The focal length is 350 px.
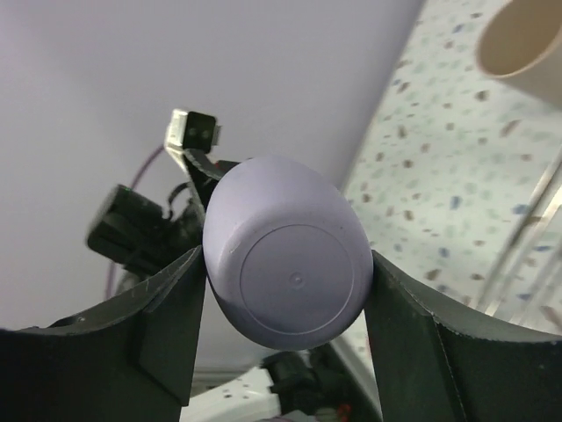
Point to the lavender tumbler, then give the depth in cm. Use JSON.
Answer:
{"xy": [294, 229], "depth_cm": 10.9}

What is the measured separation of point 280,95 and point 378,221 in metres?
0.296

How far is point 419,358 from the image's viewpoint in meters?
0.079

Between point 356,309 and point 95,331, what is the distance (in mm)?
82

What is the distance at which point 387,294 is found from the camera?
0.346ft

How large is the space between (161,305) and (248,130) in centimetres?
59.7

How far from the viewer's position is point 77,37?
503mm

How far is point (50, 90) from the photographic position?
20.36 inches

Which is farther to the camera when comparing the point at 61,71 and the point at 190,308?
the point at 61,71

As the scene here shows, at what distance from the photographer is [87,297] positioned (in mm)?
669

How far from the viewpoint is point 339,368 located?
60.8 centimetres

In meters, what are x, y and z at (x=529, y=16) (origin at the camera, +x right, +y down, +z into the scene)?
(0.245, -0.203, 0.348)

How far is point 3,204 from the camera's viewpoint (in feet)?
1.817

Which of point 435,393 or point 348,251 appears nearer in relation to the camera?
point 435,393

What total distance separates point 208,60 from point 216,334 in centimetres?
60.5

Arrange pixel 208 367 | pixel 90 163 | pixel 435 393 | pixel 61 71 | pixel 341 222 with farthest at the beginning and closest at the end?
pixel 208 367 > pixel 90 163 > pixel 61 71 > pixel 341 222 > pixel 435 393

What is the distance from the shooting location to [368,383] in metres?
0.559

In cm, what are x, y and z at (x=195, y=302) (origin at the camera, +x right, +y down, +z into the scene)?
(-3.3, 3.1, 12.2)
